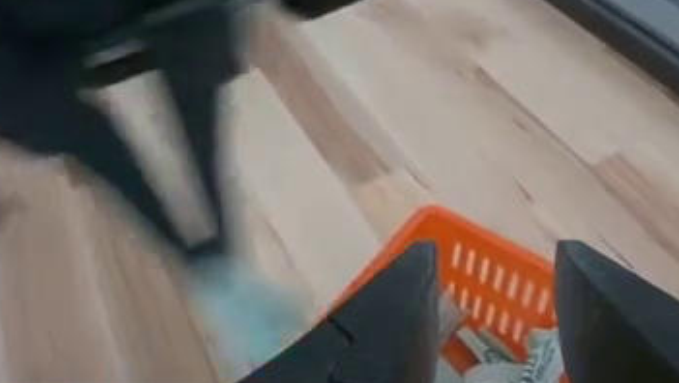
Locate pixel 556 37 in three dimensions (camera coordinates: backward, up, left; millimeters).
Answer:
(-439, 113, -158)

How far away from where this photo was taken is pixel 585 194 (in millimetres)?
339

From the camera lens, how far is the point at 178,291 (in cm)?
32.6

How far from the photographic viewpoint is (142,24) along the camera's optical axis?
0.174 metres

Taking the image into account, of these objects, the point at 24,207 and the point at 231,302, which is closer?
the point at 231,302

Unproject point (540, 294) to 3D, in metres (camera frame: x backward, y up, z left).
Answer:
(-0.250, -0.042, -0.082)

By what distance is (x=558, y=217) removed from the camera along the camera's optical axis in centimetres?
32.9

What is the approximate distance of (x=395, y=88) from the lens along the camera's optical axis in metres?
0.417

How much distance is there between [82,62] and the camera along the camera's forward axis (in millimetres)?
173

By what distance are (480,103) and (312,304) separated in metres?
0.175

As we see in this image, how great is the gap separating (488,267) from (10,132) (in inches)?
6.96

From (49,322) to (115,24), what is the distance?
19.9cm

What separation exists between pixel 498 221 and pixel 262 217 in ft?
0.418

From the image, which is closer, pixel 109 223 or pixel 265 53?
pixel 109 223

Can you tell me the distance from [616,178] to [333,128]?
0.566ft

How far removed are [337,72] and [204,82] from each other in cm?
26.0

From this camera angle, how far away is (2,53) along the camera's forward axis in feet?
0.555

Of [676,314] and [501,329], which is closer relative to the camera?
[676,314]

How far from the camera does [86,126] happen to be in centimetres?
17.7

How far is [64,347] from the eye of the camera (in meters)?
0.313

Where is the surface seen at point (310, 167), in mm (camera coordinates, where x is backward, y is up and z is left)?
(-375, 15, 15)

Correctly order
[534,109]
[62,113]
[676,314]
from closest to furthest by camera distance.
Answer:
[676,314], [62,113], [534,109]

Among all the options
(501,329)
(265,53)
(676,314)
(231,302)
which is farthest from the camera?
(265,53)
